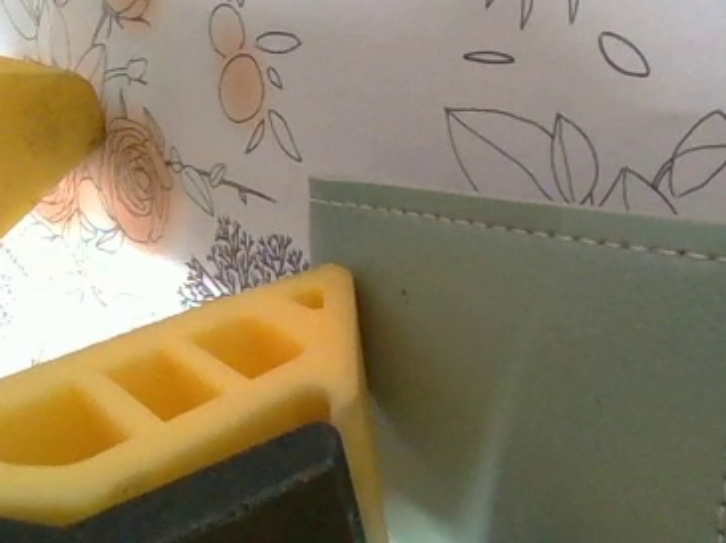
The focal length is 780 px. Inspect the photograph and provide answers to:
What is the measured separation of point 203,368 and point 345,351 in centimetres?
1.6

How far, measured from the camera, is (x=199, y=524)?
62mm

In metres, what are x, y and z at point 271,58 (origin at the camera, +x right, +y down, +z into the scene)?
(-0.015, -0.035, 0.130)

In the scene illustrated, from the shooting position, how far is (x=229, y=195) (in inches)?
5.73

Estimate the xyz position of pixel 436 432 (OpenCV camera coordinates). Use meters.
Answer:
(0.009, 0.021, 0.098)

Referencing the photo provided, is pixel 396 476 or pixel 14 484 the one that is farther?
pixel 396 476

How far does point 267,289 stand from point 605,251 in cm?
4.4

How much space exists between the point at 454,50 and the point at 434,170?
0.054 ft

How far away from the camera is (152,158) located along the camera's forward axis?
0.162 meters

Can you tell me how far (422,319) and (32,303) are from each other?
0.506 feet

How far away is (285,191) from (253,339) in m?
0.047

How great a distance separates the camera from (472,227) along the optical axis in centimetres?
8.9

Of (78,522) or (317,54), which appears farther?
(317,54)

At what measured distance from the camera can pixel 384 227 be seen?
102 mm

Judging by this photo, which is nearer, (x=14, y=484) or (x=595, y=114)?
(x=14, y=484)

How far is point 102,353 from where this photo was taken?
81 millimetres

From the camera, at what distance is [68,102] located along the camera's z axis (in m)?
0.165

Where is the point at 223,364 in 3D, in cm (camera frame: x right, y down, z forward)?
(-1.4, 1.0, 8.3)

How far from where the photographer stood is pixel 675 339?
69mm

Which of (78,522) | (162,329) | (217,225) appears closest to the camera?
(78,522)

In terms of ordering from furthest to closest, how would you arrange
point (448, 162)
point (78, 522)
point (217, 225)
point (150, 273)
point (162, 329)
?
point (150, 273), point (217, 225), point (448, 162), point (162, 329), point (78, 522)

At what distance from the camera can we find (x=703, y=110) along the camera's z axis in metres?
0.082
